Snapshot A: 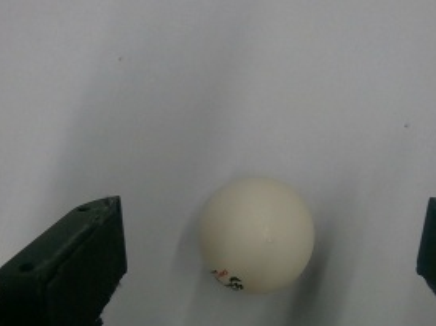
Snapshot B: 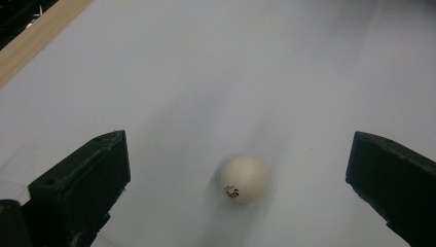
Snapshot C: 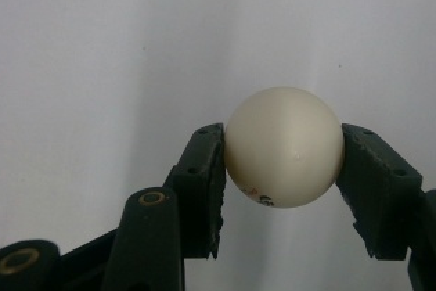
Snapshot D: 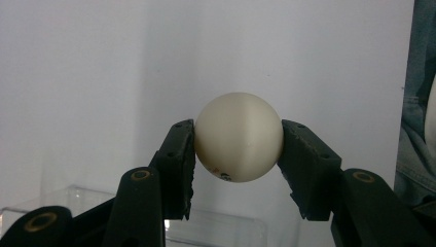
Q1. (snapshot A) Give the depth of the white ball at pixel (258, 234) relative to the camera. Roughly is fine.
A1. 11 centimeters

